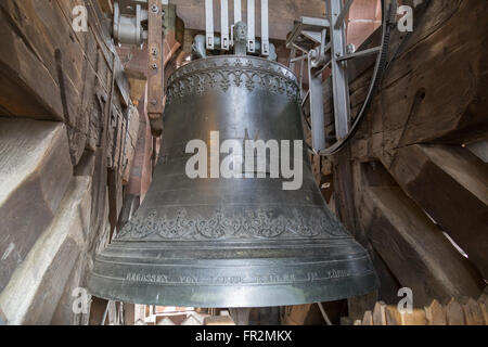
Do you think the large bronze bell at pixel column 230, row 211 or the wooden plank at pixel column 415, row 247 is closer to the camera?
Of the wooden plank at pixel column 415, row 247 and the large bronze bell at pixel column 230, row 211, the one nearer the lens is the large bronze bell.
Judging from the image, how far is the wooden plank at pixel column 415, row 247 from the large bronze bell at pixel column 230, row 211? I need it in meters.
Measured point to point, the wooden plank at pixel column 415, row 247 and the large bronze bell at pixel column 230, row 211 are 1.26 m apart.
